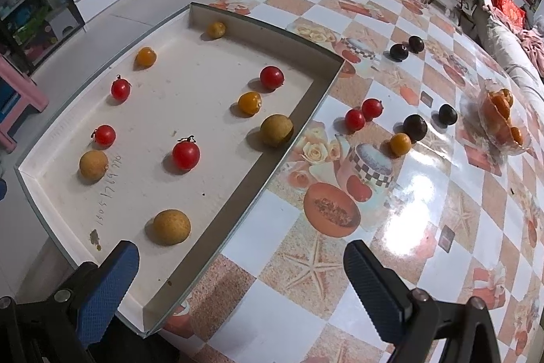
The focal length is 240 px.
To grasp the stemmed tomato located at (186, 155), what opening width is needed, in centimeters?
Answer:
2.4 centimeters or so.
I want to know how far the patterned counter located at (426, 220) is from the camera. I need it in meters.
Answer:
About 0.181 meters.
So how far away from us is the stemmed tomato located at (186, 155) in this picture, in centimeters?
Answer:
The depth is 18.4 centimeters.
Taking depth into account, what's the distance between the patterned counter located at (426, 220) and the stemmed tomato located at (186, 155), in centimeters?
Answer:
Estimated: 22.7 centimeters.
